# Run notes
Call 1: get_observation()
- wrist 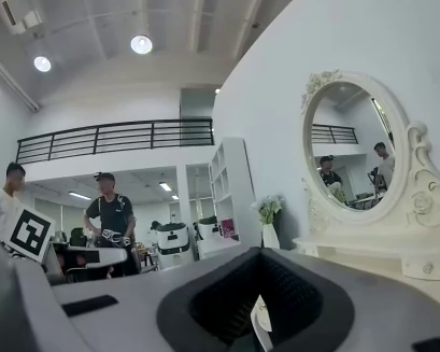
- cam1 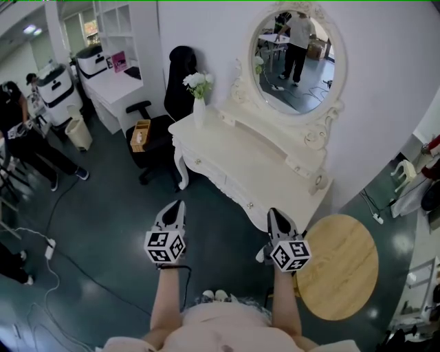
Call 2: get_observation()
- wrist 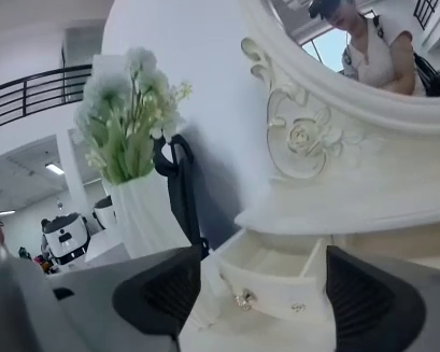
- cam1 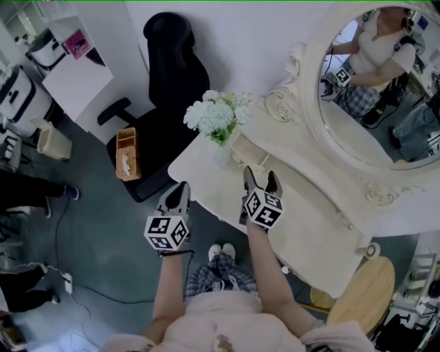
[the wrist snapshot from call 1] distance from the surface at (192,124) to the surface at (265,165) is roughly 3669 mm
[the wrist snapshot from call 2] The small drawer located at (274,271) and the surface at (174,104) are 303 mm apart.
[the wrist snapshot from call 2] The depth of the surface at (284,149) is 293 mm.
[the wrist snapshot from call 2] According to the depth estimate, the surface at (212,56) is 399 mm from the camera.
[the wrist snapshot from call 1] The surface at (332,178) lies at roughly 635 mm from the camera.
